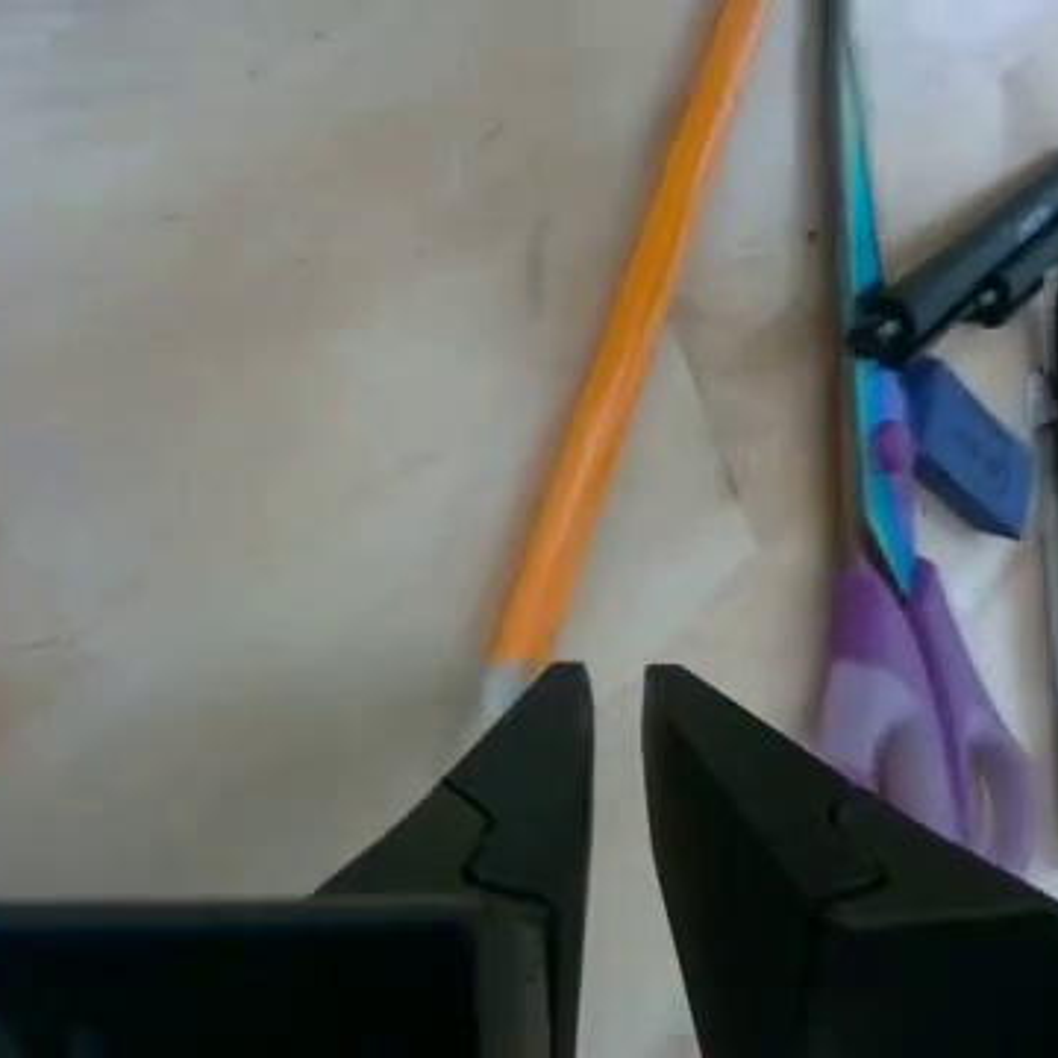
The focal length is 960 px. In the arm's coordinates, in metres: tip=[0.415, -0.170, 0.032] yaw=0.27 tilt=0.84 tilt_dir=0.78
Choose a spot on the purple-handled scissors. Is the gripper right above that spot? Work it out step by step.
Purple-handled scissors: pixel (915, 739)
Spot straight below the gripper: (514, 688)
Offset right in the image ≈ 0.078 m
Offset up in the image ≈ -0.014 m
Image right, in the arm's axes = (cos(yaw), sin(yaw)) = (cos(0.27), sin(0.27)) = (0.964, 0.267)
Image up, in the arm's axes = (-sin(yaw), cos(yaw)) = (-0.267, 0.964)
Move = offset right · image right + offset up · image up = 0.078 · (0.964, 0.267) + (-0.014) · (-0.267, 0.964) = (0.079, 0.007) m
Target = tip + move = (0.415, -0.170) + (0.079, 0.007) = (0.494, -0.163) m
Distance to move = √(0.079² + 0.007²) = 0.079 m
Lined up (within 0.02 m)? 0.079 ≥ 0.02, so no
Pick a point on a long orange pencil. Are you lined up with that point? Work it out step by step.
Long orange pencil: pixel (621, 368)
Spot straight below the gripper: (514, 688)
Offset right in the image ≈ 0.017 m
Offset up in the image ≈ 0.044 m
Image right, in the arm's axes = (cos(yaw), sin(yaw)) = (cos(0.27), sin(0.27)) = (0.964, 0.267)
Image up, in the arm's axes = (-sin(yaw), cos(yaw)) = (-0.267, 0.964)
Move = offset right · image right + offset up · image up = 0.017 · (0.964, 0.267) + 0.044 · (-0.267, 0.964) = (0.005, 0.047) m
Target = tip + move = (0.415, -0.170) + (0.005, 0.047) = (0.420, -0.123) m
Distance to move = √(0.005² + 0.047²) = 0.047 m
Lined up (within 0.02 m)? 0.047 ≥ 0.02, so no
